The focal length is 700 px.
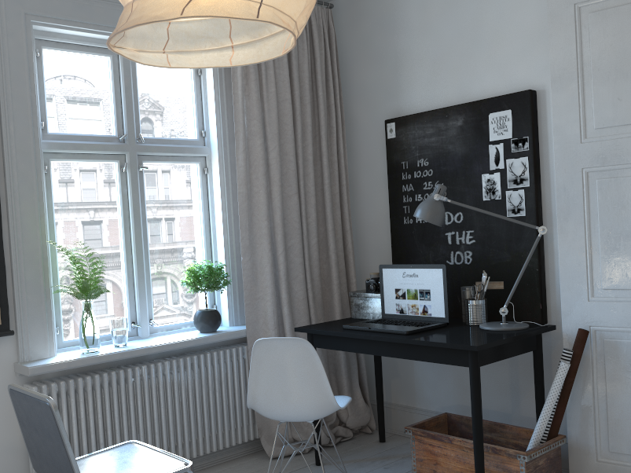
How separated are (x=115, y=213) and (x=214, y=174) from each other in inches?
25.3

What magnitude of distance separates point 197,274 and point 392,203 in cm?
123

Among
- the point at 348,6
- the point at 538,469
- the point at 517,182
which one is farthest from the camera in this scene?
the point at 348,6

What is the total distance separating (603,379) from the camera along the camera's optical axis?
3205mm

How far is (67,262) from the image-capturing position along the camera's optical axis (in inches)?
138

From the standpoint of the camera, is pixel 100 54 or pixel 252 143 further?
pixel 252 143

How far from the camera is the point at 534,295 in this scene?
3528 mm

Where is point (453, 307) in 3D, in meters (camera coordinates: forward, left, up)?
(3.89, -0.76, -0.39)

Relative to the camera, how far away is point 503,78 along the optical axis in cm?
366

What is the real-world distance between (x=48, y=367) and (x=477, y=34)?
2737 millimetres

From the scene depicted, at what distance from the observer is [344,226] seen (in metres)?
4.34

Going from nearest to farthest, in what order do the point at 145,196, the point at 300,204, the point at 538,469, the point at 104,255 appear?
1. the point at 538,469
2. the point at 104,255
3. the point at 145,196
4. the point at 300,204

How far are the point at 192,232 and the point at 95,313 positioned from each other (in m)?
0.74

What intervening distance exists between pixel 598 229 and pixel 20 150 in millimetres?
2679

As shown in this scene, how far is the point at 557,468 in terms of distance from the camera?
10.4ft

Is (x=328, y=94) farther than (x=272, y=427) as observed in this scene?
Yes

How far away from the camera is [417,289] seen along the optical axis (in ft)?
12.0

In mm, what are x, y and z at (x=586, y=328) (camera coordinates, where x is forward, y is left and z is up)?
(3236, -1237, -423)

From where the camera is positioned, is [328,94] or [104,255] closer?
[104,255]

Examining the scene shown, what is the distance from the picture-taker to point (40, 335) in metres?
3.25

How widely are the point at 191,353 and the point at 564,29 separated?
2462mm

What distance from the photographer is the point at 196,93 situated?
13.3 feet

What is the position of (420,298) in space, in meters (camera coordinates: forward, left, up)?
(3.64, -0.54, -0.32)
